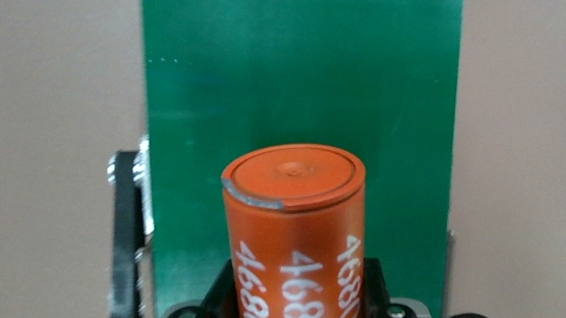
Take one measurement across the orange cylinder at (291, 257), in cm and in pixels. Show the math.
True size ~ 4.1 cm
Edges: (232, 257), (362, 257)
Size in pixels = 362 - 232 = 130 px
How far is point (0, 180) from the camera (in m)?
0.24
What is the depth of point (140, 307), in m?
0.20
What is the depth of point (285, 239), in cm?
10.8
